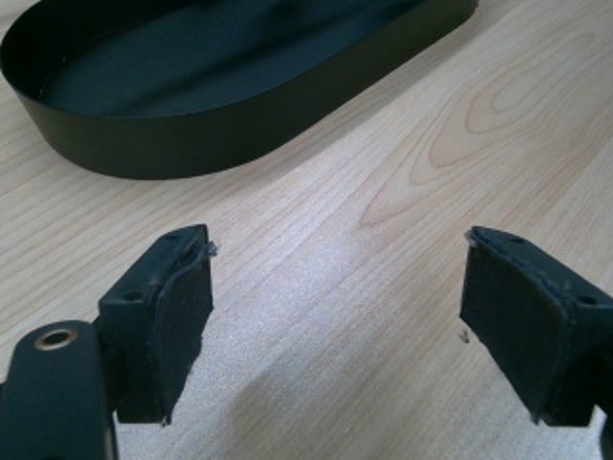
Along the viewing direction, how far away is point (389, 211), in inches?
~6.2 in
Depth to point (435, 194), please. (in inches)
~6.4 in
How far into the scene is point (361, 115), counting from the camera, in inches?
~7.7 in
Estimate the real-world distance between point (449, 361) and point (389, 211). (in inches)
~2.3 in
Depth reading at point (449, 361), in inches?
~4.8 in
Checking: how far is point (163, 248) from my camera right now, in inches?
~3.4 in
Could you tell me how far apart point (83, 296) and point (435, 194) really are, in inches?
~5.2 in
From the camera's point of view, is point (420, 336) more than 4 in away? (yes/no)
yes
